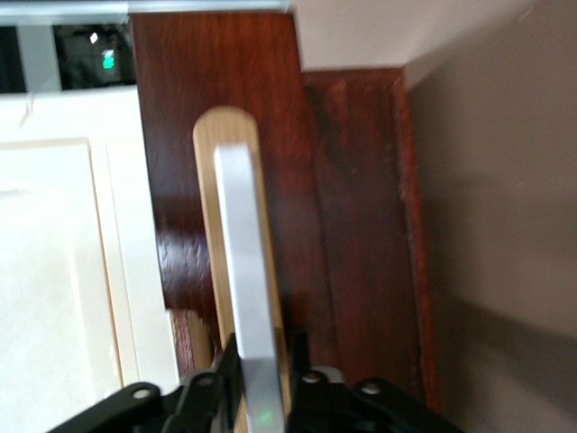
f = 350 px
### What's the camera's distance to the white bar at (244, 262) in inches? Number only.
5.3

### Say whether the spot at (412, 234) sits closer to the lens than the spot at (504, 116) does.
nope

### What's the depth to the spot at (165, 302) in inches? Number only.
6.4

